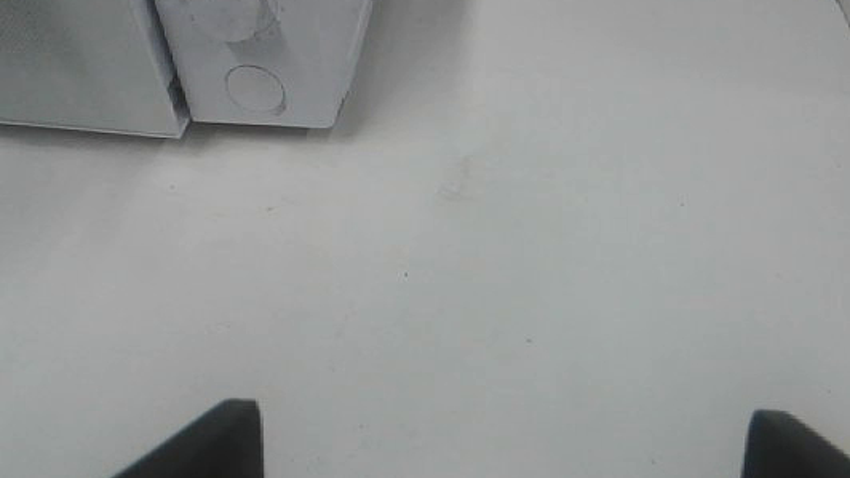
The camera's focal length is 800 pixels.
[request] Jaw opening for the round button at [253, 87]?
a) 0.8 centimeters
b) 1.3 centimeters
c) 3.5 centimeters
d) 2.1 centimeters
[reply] c
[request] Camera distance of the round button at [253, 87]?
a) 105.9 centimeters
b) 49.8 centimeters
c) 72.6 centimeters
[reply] b
